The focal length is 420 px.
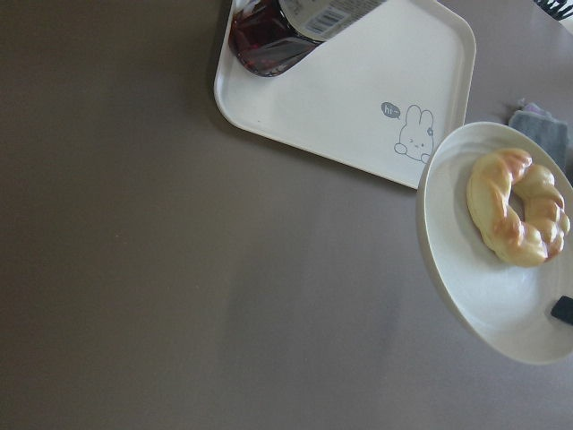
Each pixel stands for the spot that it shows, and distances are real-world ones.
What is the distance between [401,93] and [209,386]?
37.6 cm

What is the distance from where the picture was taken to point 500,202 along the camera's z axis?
0.33 m

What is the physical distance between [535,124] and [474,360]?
33.6 cm

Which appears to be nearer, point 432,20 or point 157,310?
point 157,310

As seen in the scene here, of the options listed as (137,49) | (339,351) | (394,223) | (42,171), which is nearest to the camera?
(42,171)

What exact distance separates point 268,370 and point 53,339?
0.19m

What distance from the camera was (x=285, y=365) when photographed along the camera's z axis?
0.42 metres

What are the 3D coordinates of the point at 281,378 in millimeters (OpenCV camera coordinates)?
(-5, 162, 419)

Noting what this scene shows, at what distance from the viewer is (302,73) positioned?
1.385ft

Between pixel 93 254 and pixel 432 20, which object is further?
pixel 432 20

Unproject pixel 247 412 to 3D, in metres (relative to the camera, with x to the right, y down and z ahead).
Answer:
(-0.038, 0.189, 0.403)

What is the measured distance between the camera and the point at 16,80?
31.2 centimetres

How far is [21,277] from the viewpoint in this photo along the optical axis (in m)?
0.32

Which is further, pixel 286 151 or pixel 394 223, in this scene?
pixel 394 223

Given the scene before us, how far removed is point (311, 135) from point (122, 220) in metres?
0.20

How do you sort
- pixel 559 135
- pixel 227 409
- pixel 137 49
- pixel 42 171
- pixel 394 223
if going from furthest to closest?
1. pixel 559 135
2. pixel 394 223
3. pixel 227 409
4. pixel 137 49
5. pixel 42 171

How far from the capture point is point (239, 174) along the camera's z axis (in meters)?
0.40

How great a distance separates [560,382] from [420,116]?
0.48 meters

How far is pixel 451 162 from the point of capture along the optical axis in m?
0.35

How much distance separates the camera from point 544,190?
1.178 ft

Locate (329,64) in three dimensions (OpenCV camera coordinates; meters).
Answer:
(0.045, -0.160, 0.437)

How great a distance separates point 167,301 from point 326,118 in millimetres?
240

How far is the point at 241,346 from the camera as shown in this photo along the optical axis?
1.309 feet
